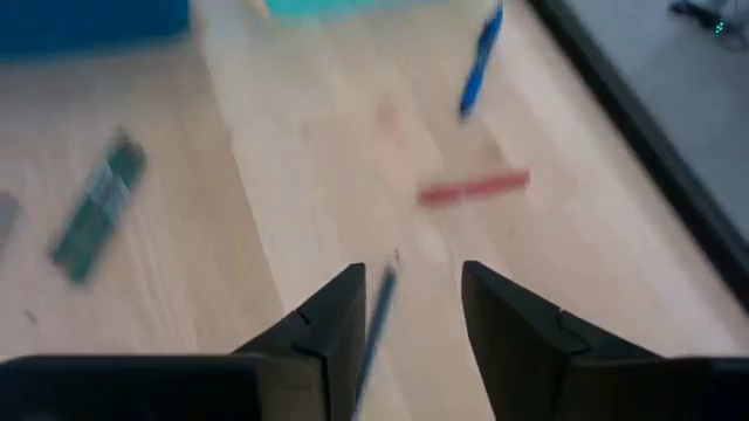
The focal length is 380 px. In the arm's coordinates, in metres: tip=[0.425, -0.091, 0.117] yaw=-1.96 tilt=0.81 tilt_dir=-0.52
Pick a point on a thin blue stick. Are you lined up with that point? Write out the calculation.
Thin blue stick: at (378, 317)
Going straight down, the gripper lands at: (364, 334)
Error right in the picture ≈ 0.008 m
Error up in the picture ≈ 0.010 m
Picture right, in the arm's axes = (cos(yaw), sin(yaw)) = (cos(-1.96), sin(-1.96)) = (-0.379, -0.925)
Picture up, in the arm's axes = (-sin(yaw), cos(yaw)) = (0.925, -0.379)
Move = error right × picture right + error up × picture up = 0.008 × (-0.379, -0.925) + 0.010 × (0.925, -0.379) = (0.006, -0.011) m
Goal = tip + move = (0.425, -0.091) + (0.006, -0.011) = (0.431, -0.102) m
Length of the move = √(0.006² + (-0.011)²) = 0.013 m
Lined up (within 0.02 m)? 0.013 < 0.02, so yes
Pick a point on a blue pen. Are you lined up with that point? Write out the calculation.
Blue pen: at (480, 59)
Going straight down, the gripper lands at: (364, 334)
Error right in the picture ≈ 0.093 m
Error up in the picture ≈ 0.225 m
Picture right, in the arm's axes = (cos(yaw), sin(yaw)) = (cos(-1.96), sin(-1.96)) = (-0.379, -0.925)
Picture up, in the arm's axes = (-sin(yaw), cos(yaw)) = (0.925, -0.379)
Move = error right × picture right + error up × picture up = 0.093 × (-0.379, -0.925) + 0.225 × (0.925, -0.379) = (0.173, -0.171) m
Goal = tip + move = (0.425, -0.091) + (0.173, -0.171) = (0.598, -0.262) m
Length of the move = √(0.173² + (-0.171)²) = 0.243 m
Lined up (within 0.02 m)? 0.243 ≥ 0.02, so no
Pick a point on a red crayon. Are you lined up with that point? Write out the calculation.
Red crayon: at (474, 188)
Going straight down, the gripper lands at: (364, 334)
Error right in the picture ≈ 0.077 m
Error up in the picture ≈ 0.103 m
Picture right, in the arm's axes = (cos(yaw), sin(yaw)) = (cos(-1.96), sin(-1.96)) = (-0.379, -0.925)
Picture up, in the arm's axes = (-sin(yaw), cos(yaw)) = (0.925, -0.379)
Move = error right × picture right + error up × picture up = 0.077 × (-0.379, -0.925) + 0.103 × (0.925, -0.379) = (0.066, -0.110) m
Goal = tip + move = (0.425, -0.091) + (0.066, -0.110) = (0.491, -0.201) m
Length of the move = √(0.066² + (-0.110)²) = 0.128 m
Lined up (within 0.02 m)? 0.128 ≥ 0.02, so no
